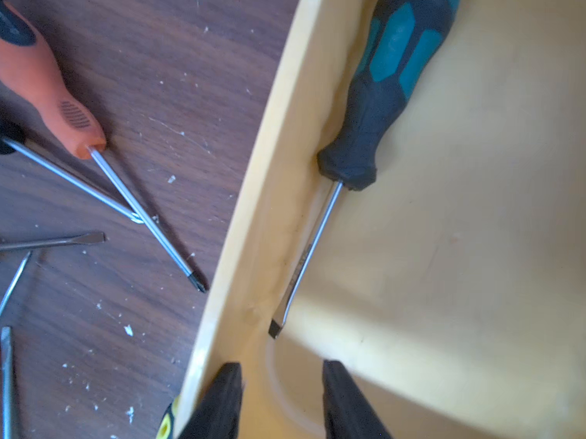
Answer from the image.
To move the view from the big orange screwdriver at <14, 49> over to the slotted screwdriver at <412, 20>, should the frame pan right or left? right
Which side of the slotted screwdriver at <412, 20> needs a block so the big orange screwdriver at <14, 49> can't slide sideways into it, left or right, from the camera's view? left
